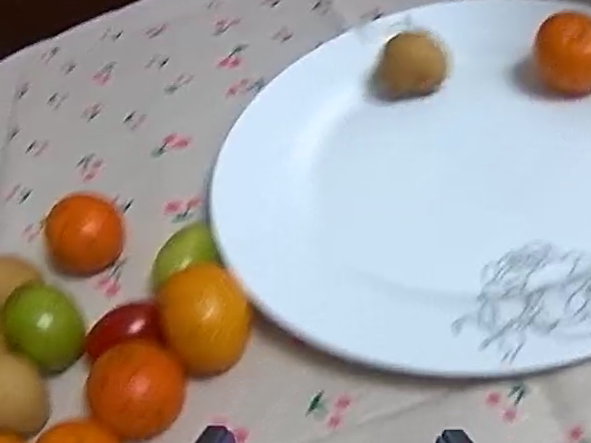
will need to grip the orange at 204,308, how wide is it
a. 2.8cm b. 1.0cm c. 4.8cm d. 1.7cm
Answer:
a
